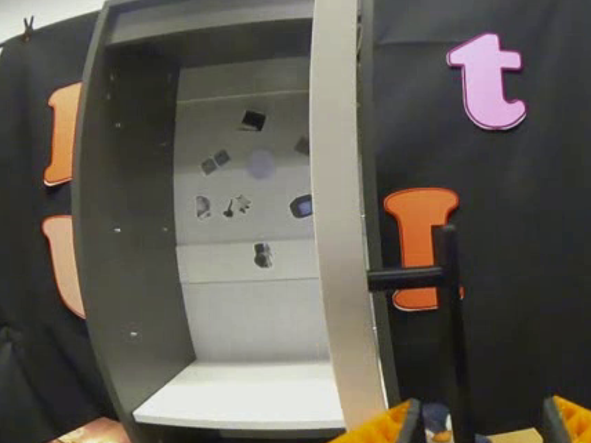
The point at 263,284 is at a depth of 796mm.
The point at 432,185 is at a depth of 982mm.
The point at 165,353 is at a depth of 704mm.
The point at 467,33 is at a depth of 983mm.
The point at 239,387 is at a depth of 646mm.
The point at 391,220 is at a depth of 993mm.
